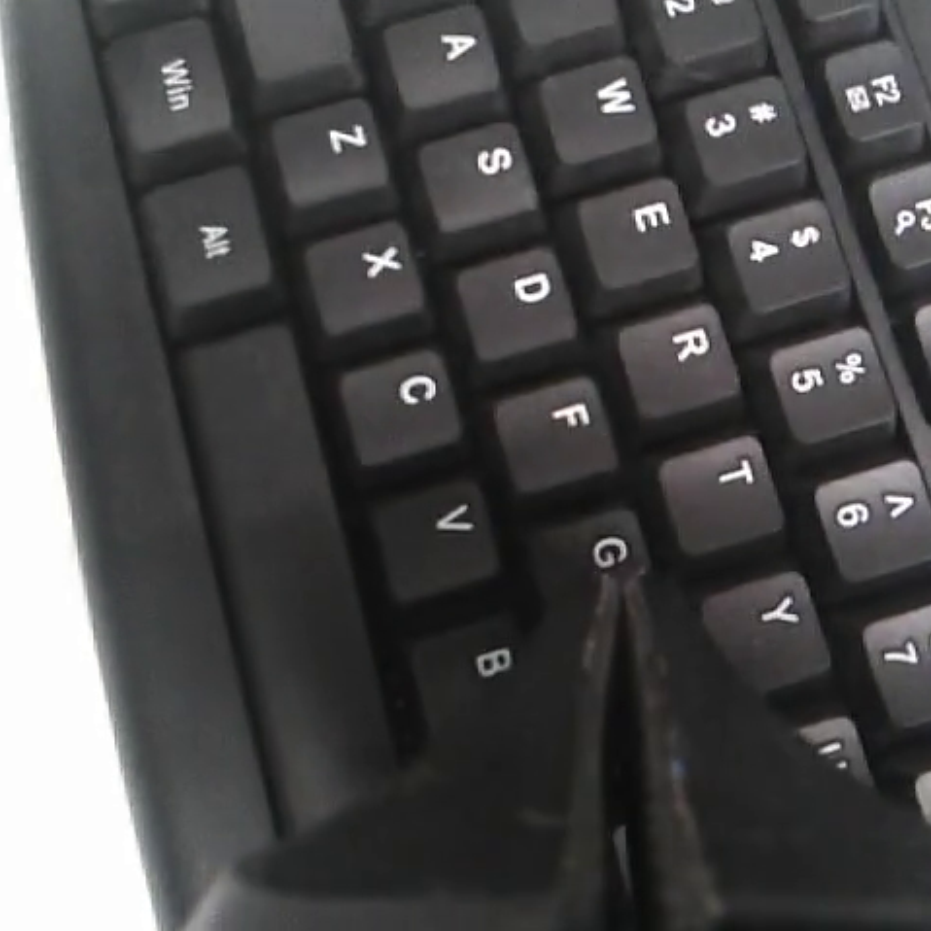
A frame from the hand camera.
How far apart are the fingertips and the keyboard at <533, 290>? 55 millimetres from the fingertips.
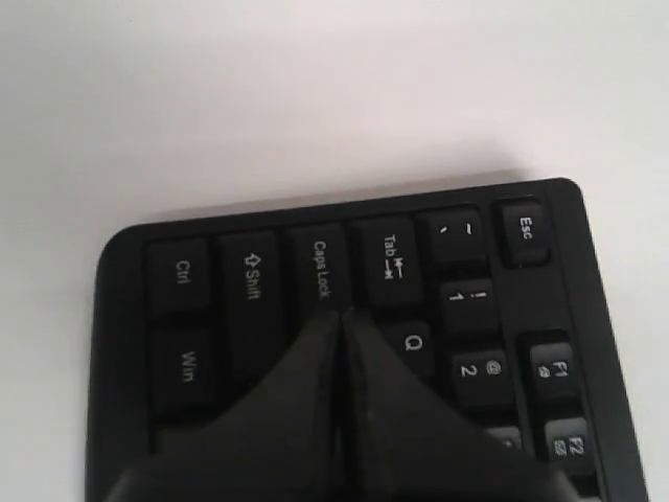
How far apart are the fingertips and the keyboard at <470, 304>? 42 millimetres from the fingertips.
